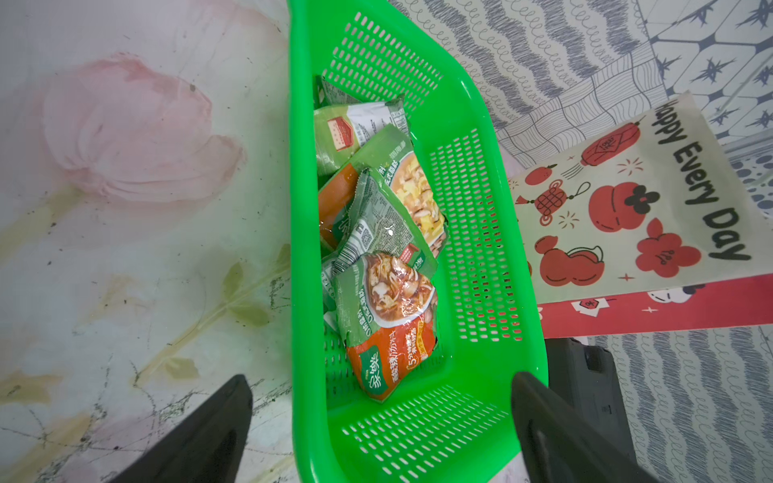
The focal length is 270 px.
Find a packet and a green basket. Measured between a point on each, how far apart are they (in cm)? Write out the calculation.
Packet: at (385, 296), depth ≈ 22.4 cm
Green basket: at (439, 433), depth ≈ 20.8 cm
Offset across the image ≈ 10.5 cm
Depth offset = 22.4 - 20.8 = 1.6 cm
Total distance = sqrt(offset across the image^2 + depth offset^2) = sqrt(10.5^2 + 1.6^2) = 10.6 cm
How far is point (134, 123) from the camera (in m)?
0.19
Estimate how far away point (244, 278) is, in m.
0.21
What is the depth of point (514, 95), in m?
0.55
